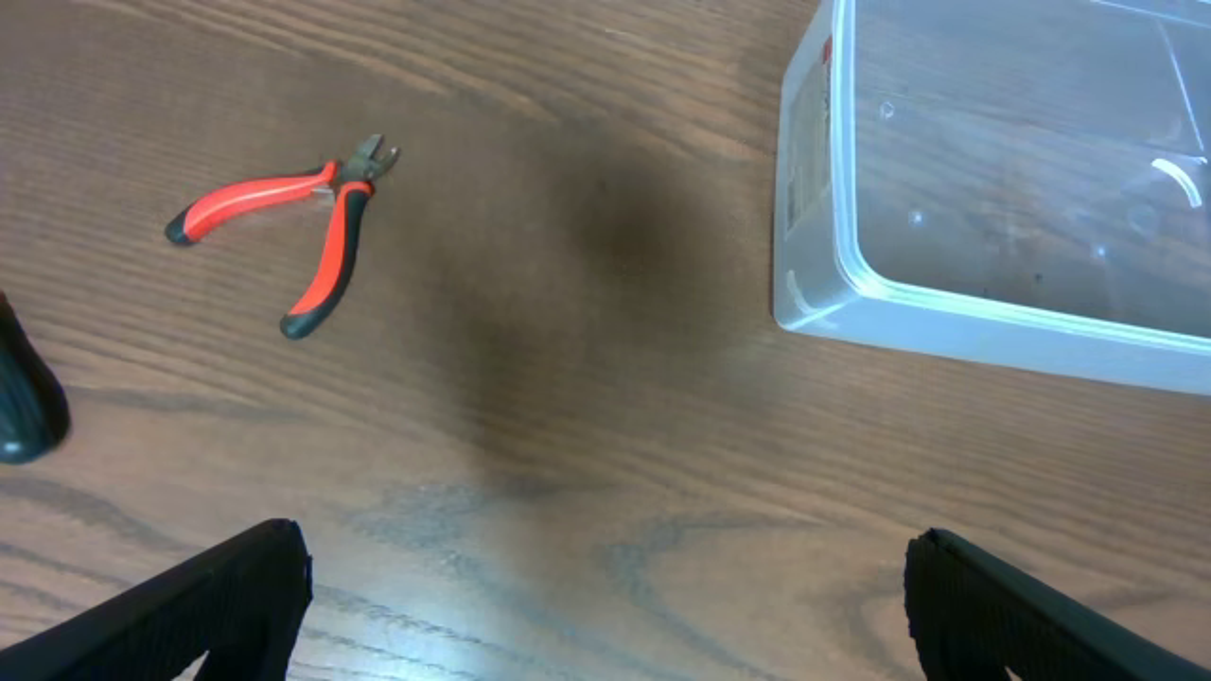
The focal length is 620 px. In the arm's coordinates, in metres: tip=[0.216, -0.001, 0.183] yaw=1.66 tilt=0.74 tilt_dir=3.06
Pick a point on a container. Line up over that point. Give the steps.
Container: pixel (994, 218)
Where the gripper would land: (540, 527)
Error right in the image ~ 0.259 m
Error up in the image ~ 0.176 m
Image right, in the arm's axes = (cos(yaw), sin(yaw)) = (cos(1.66), sin(1.66)) = (-0.089, 0.996)
Image up, in the arm's axes = (-sin(yaw), cos(yaw)) = (-0.996, -0.089)
Move = error right * image right + error up * image up = 0.259 * (-0.089, 0.996) + 0.176 * (-0.996, -0.089) = (-0.198, 0.242) m
Goal = tip + move = (0.216, -0.001) + (-0.198, 0.242) = (0.018, 0.241) m
Distance to move = sqrt((-0.198)**2 + 0.242**2) = 0.313 m
Lined up to begin with (within 0.02 m)? 0.313 >= 0.02, so no
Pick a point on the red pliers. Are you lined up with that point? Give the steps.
Red pliers: pixel (343, 178)
Where the gripper would land: (540, 527)
Error right in the image ~ -0.105 m
Error up in the image ~ 0.165 m
Image right, in the arm's axes = (cos(yaw), sin(yaw)) = (cos(1.66), sin(1.66)) = (-0.089, 0.996)
Image up, in the arm's axes = (-sin(yaw), cos(yaw)) = (-0.996, -0.089)
Move = error right * image right + error up * image up = -0.105 * (-0.089, 0.996) + 0.165 * (-0.996, -0.089) = (-0.155, -0.119) m
Goal = tip + move = (0.216, -0.001) + (-0.155, -0.119) = (0.061, -0.120) m
Distance to move = sqrt((-0.155)**2 + (-0.119)**2) = 0.195 m
Lined up (within 0.02 m)? 0.195 >= 0.02, so no
